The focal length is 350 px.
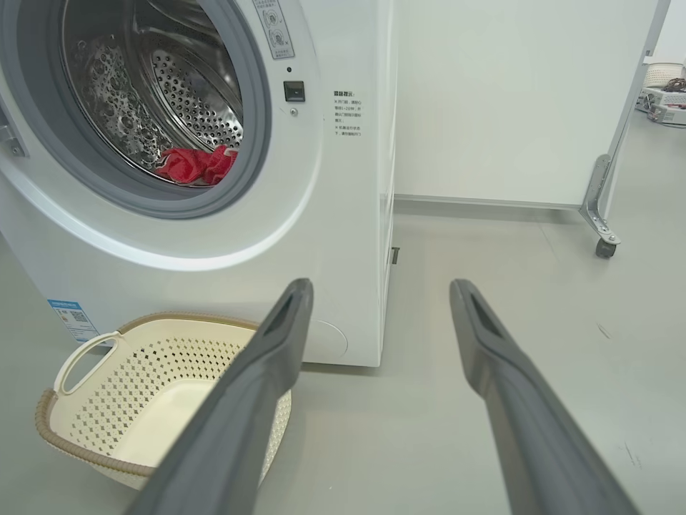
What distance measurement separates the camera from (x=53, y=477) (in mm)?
472

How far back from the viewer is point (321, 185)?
39.3 centimetres

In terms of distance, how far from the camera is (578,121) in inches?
31.47

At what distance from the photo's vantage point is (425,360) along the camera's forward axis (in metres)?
0.609

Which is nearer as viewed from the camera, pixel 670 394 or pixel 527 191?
pixel 670 394

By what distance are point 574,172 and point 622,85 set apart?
221mm

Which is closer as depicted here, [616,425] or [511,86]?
[616,425]

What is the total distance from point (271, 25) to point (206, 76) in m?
0.415

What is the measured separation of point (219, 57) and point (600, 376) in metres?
0.878

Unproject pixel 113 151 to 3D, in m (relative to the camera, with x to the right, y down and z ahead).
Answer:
(-0.323, -0.150, 0.509)

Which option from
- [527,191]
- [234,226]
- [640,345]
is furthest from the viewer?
[527,191]

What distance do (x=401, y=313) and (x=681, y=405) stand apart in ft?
1.578

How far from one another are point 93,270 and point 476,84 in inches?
32.99

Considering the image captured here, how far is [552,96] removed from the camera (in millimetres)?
778

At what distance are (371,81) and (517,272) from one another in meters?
0.648

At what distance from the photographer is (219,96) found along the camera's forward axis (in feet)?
2.234

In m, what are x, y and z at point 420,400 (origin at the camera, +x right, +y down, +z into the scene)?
(0.121, 0.223, 0.543)

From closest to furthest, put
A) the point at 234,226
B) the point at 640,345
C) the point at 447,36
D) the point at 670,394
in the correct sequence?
1. the point at 234,226
2. the point at 670,394
3. the point at 640,345
4. the point at 447,36

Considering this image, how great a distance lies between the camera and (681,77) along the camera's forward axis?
6.801ft

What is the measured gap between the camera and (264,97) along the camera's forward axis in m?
0.363

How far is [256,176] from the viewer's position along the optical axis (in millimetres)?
420

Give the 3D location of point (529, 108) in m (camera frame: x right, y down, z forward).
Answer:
(0.445, -0.357, 0.805)

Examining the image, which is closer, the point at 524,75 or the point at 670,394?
the point at 670,394
